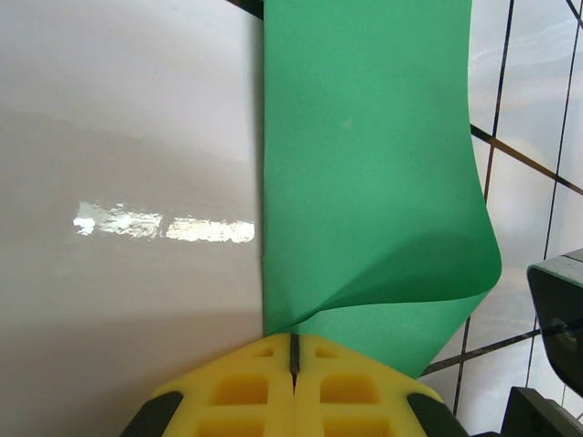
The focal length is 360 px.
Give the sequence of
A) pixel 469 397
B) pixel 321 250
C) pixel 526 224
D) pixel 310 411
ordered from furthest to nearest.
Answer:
pixel 526 224 > pixel 469 397 > pixel 321 250 > pixel 310 411

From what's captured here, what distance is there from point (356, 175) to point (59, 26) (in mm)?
79

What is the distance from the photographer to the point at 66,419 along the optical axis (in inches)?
2.50

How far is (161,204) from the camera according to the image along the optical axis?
0.071m

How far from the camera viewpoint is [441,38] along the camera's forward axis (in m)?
0.128

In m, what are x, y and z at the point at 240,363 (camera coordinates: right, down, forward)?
(-0.011, 0.030, 0.074)

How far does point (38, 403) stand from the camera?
0.061 meters

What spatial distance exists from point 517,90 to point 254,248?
0.166m

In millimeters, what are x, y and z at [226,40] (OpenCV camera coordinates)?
(-14, -38, 77)

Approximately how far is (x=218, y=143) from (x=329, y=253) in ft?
0.151

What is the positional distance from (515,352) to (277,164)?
8.03 inches

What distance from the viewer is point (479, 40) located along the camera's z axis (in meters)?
0.147

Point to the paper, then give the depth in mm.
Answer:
[364, 164], 111 mm

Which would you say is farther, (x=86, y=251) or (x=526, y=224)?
(x=526, y=224)

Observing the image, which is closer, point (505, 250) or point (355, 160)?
point (355, 160)

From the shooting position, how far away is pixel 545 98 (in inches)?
7.96

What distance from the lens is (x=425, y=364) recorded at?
0.136m

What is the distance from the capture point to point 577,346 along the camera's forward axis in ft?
0.352
